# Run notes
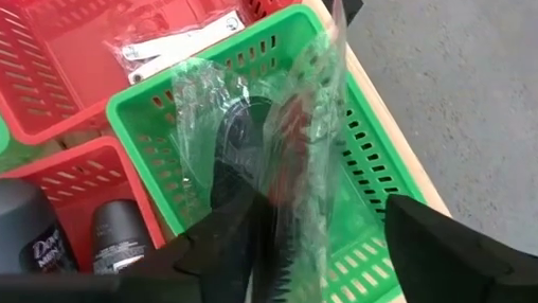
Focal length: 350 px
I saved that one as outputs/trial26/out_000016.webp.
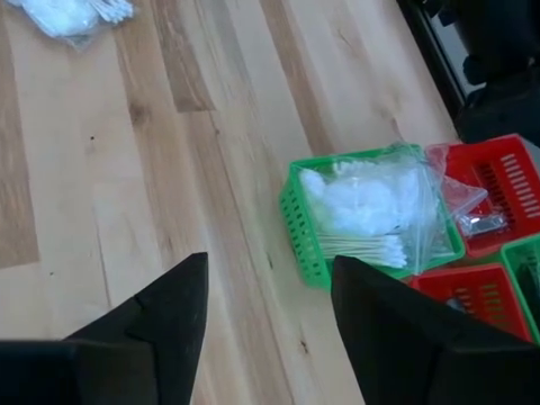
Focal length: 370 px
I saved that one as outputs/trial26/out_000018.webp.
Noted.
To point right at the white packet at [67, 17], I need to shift 0.162 m left and 0.098 m up.
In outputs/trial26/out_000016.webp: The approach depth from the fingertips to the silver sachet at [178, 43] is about 0.126 m.
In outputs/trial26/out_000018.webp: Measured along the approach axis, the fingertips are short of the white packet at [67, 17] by 0.269 m.
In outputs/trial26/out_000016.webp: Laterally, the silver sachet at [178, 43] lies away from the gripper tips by 0.079 m left.
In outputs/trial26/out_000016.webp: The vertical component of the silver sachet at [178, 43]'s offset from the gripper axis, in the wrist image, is 0.040 m up.
